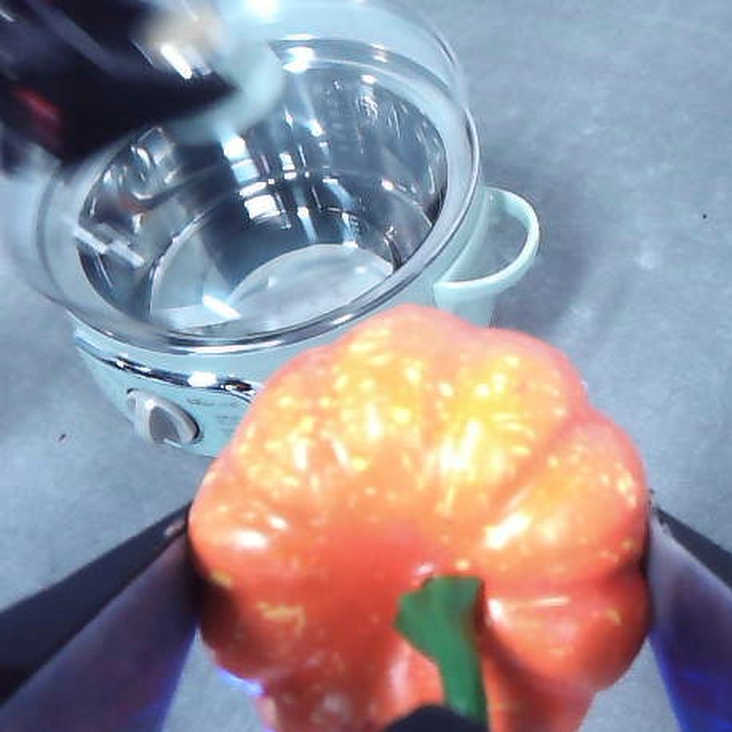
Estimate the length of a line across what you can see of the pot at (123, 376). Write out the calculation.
Real size: about 22.9 cm
Edges: (69, 312), (468, 111)
Size in pixels = sqrt((468 - 69)^2 + (312 - 111)^2) = 447 px
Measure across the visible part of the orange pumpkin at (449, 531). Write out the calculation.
Real size: about 6.5 cm
Edges: (189, 531), (644, 531)
Size in pixels = 644 - 189 = 455 px
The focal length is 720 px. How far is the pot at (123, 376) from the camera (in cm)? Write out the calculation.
Distance from the camera = focal length * real size / size in pixels = 720 * 22.9 / 447 = 36.9 cm
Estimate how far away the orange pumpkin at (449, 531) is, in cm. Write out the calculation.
Distance from the camera = focal length * real size / size in pixels = 720 * 6.5 / 455 = 10.3 cm
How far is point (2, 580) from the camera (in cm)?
42.5
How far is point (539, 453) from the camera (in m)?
0.103
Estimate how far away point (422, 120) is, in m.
0.414
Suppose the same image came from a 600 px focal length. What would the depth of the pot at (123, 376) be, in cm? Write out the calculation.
Distance from the camera = focal length * real size / size in pixels = 600 * 22.9 / 447 = 30.7 cm
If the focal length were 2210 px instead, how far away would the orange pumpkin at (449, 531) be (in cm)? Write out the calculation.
Distance from the camera = focal length * real size / size in pixels = 2210 * 6.5 / 455 = 31.6 cm
